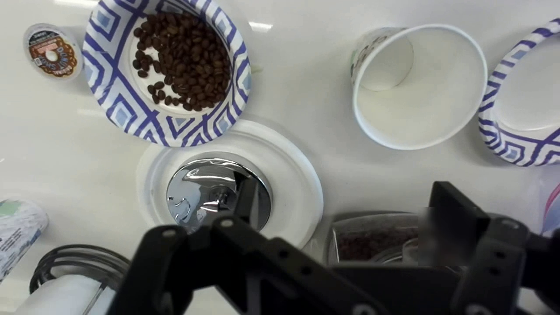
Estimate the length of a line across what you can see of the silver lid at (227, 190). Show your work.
Real span ≈ 12.5 cm
Opposite edges: (166, 193), (269, 189)
Apparent span = √((269 - 166)² + (193 - 189)²) = 103 px
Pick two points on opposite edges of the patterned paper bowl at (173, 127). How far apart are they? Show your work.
Real span ≈ 14.9 cm
Opposite edges: (85, 73), (250, 73)
Apparent span = 250 - 85 = 165 px
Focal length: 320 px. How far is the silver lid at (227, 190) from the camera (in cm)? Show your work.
Depth = focal length × real span / apparent span = 320 × 12.5 / 103 = 38.8 cm
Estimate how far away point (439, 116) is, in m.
0.244
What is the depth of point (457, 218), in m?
0.134
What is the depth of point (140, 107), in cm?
32.5
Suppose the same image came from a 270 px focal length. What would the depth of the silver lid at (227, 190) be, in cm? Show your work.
Depth = focal length × real span / apparent span = 270 × 12.5 / 103 = 32.8 cm
